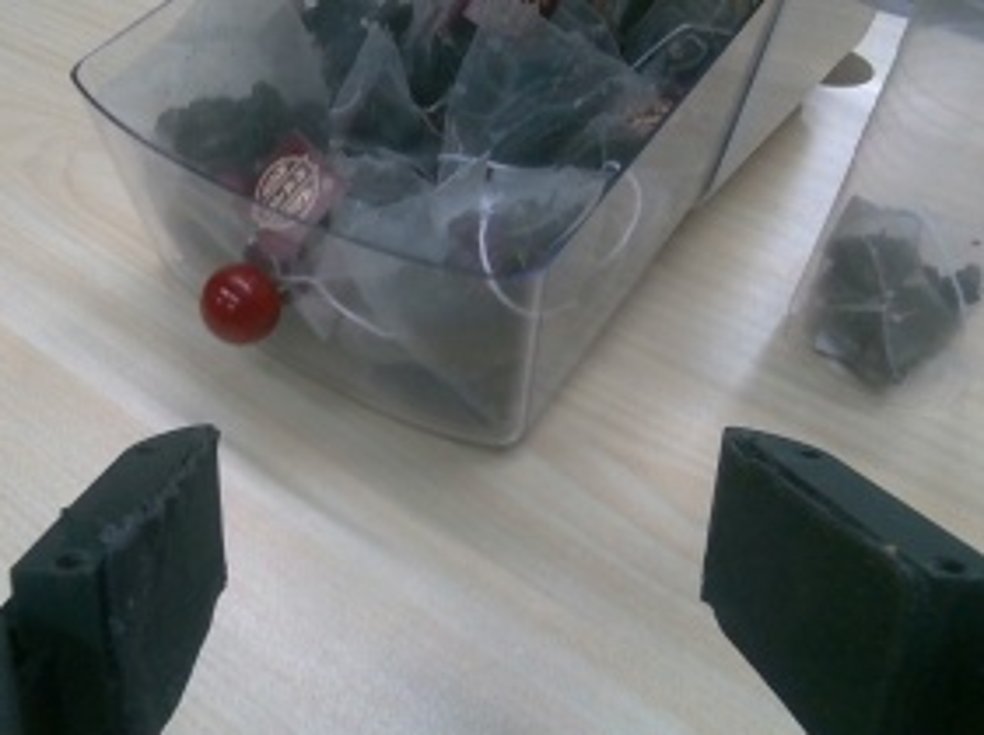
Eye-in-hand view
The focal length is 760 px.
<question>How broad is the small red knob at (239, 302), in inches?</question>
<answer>~0.7 inches</answer>
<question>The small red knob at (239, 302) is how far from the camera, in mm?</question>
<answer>~159 millimetres</answer>
